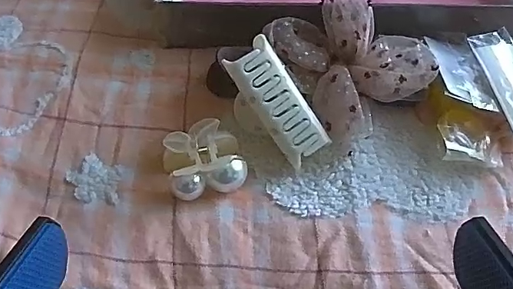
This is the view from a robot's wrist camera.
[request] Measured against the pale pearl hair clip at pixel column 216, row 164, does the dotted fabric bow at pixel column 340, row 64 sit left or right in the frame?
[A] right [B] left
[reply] A
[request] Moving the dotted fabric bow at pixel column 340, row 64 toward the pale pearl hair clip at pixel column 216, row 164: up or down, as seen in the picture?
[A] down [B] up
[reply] A
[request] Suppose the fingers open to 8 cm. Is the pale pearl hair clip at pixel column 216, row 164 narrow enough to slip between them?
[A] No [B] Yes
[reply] B
